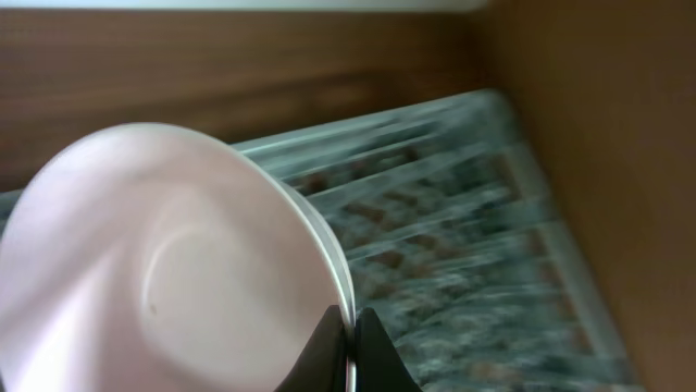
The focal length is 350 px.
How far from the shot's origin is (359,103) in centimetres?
45.4

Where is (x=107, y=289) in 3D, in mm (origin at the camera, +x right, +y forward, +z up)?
(-94, 138, -37)

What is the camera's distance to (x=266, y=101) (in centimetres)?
39.7

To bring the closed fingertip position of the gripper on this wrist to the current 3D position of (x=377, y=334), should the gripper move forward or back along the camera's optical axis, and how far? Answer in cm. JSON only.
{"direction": "back", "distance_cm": 2.0}

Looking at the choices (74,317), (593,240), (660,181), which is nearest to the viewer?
(74,317)

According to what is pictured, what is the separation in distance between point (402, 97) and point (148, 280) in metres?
0.419

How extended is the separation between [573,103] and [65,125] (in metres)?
0.647

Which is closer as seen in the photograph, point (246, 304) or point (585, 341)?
point (246, 304)

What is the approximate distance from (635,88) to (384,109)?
34.5 cm

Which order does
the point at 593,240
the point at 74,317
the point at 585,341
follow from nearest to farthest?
1. the point at 74,317
2. the point at 585,341
3. the point at 593,240

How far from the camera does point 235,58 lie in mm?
394

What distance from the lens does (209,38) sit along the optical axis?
1.268ft

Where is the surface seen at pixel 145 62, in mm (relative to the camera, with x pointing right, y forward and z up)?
(-199, 349, 133)

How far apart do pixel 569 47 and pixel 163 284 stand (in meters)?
0.622

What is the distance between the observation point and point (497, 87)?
0.598m

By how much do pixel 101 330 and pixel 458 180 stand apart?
0.414 metres

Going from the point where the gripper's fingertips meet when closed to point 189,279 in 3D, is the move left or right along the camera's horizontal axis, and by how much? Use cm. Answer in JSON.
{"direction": "left", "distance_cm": 6.4}

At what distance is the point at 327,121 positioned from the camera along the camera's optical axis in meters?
0.425

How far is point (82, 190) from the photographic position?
12.8cm

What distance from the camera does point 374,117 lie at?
33.3 centimetres

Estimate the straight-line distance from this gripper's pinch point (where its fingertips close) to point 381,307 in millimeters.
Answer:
292

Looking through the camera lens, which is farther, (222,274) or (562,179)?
(562,179)

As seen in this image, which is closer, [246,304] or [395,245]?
[246,304]

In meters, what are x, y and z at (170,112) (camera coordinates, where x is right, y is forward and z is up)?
(-0.172, 0.346, 0.082)

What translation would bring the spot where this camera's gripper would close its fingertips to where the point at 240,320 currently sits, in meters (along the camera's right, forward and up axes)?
(-0.042, 0.048, -0.016)

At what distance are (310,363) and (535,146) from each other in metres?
0.643

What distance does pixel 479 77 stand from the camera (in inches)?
22.86
